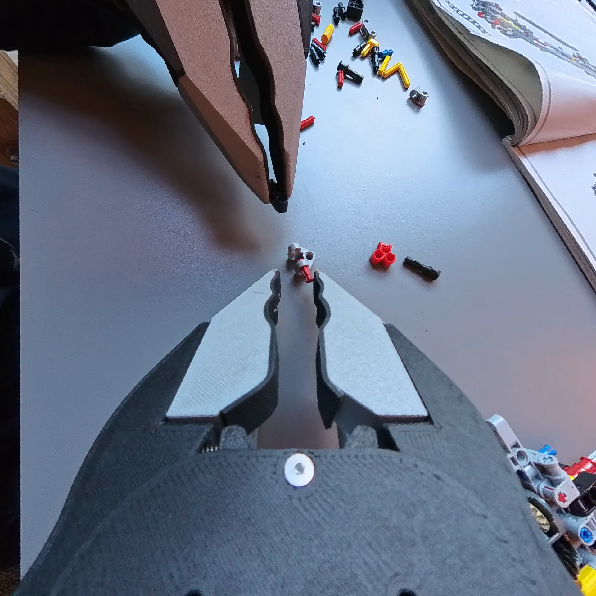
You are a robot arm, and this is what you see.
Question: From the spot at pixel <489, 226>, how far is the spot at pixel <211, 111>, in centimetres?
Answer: Close to 20.1 cm.

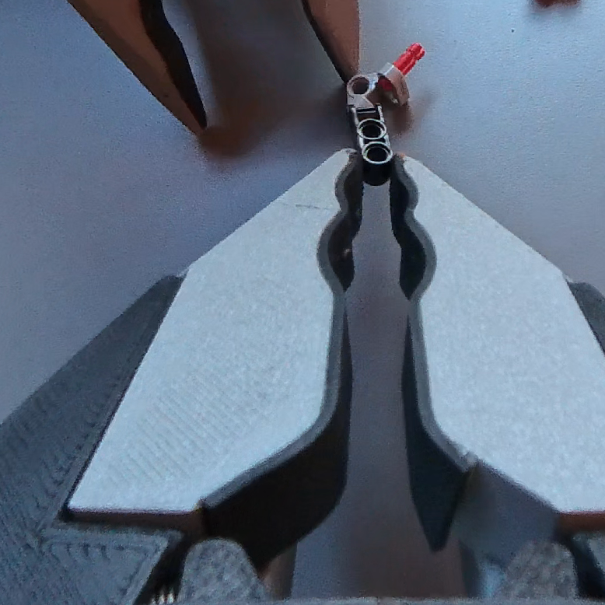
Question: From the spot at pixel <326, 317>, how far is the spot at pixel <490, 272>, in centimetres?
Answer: Close to 2.7 cm.

